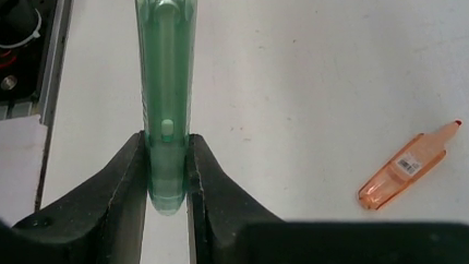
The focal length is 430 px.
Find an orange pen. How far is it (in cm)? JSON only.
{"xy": [424, 151], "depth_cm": 35.5}
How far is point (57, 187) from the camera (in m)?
0.417
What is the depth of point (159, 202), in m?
0.133
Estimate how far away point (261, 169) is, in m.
0.388
